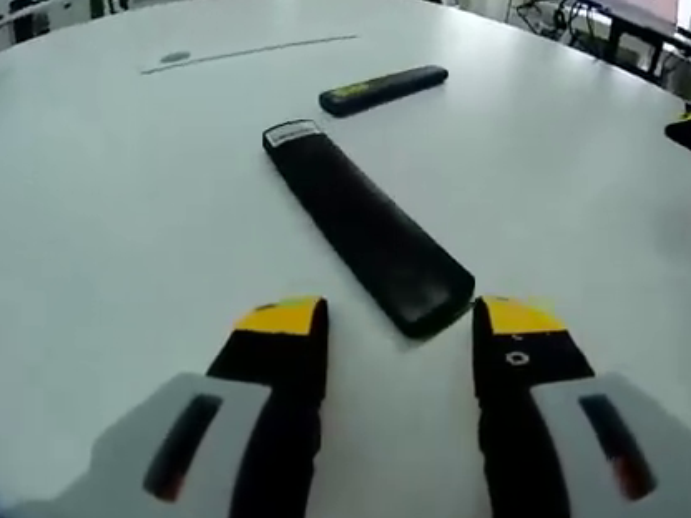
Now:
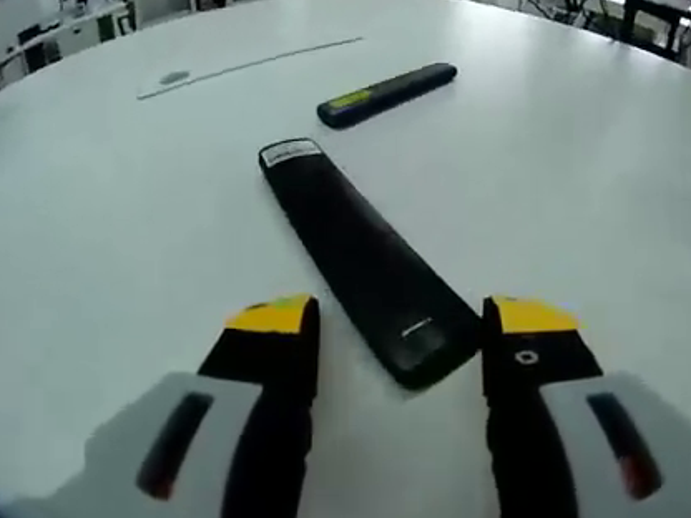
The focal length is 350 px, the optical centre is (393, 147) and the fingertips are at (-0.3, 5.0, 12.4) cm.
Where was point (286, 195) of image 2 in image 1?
[291, 172]
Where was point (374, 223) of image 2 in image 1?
[379, 197]
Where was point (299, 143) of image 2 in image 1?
[305, 124]
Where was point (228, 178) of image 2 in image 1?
[230, 160]
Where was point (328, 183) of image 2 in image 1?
[332, 161]
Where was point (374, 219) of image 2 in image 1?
[379, 195]
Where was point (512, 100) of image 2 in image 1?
[498, 107]
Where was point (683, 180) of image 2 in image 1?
[658, 196]
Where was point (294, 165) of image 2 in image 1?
[299, 144]
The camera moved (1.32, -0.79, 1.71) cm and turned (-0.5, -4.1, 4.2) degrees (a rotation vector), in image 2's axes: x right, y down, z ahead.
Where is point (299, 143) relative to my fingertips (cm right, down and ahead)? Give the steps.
Match in image 1: (305, 124)
Lens distortion: small
With the camera's turn undone = (305, 124) rotated by (0.5, 4.1, -4.2) degrees = (330, 127)
Disparity in x = 330 − 299 = 31 px
Pixels from centre = 330 − 393 = -63 px
Depth = (focal length × move right − pixels from centre × move ahead) / disparity = (350 × 1.32 − (-63) × 1.71) / 31 = (462 − (-107.73)) / 31 = 569.73 / 31 = 18.4 cm
Right of the camera ≈ -5.1 cm
Down from the camera ≈ -0.2 cm
Offset = (right, down, depth) − fingertips = (-5.1, -0.2, 18.4) − (-0.3, 5.0, 12.4) = (-4.8, -5.2, 6.0) cm
Between the fingers? no
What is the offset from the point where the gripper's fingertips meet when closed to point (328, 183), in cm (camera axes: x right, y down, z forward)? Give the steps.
Match in image 1: (332, 161)
Lens distortion: small
With the camera's turn undone = (332, 161) rotated by (0.5, 4.1, -4.2) degrees = (359, 161)
Disparity in x = 359 − 328 = 31 px
Pixels from centre = 359 − 393 = -34 px
Depth = (focal length × move right − pixels from centre × move ahead) / disparity = (350 × 1.32 − (-34) × 1.71) / 31 = (462 − (-58.14)) / 31 = 520.14 / 31 = 16.8 cm
Right of the camera = (x − centre x) × depth / focal length = (328 − 393) × 16.8 / 350 = -3.1 cm
Down from the camera = (y − centre y) × depth / focal length = (183 − 147) × 16.8 / 350 = 1.7 cm
Offset = (right, down, depth) − fingertips = (-3.1, 1.7, 16.8) − (-0.3, 5.0, 12.4) = (-2.8, -3.3, 4.4) cm
Between the fingers? no
